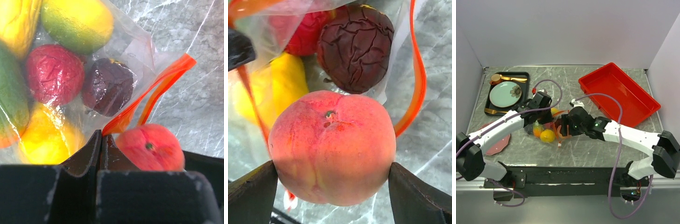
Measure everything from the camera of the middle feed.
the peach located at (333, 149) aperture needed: 3 in
